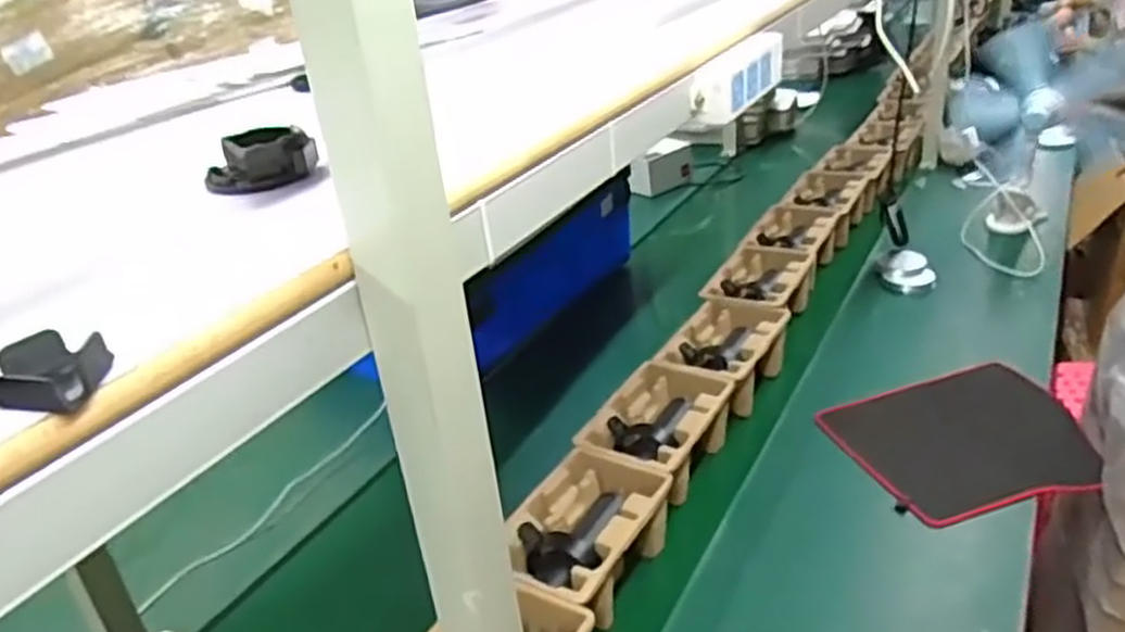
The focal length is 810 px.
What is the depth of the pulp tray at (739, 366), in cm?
131.9
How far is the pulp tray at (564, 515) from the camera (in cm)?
97.7
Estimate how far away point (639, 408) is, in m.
1.092
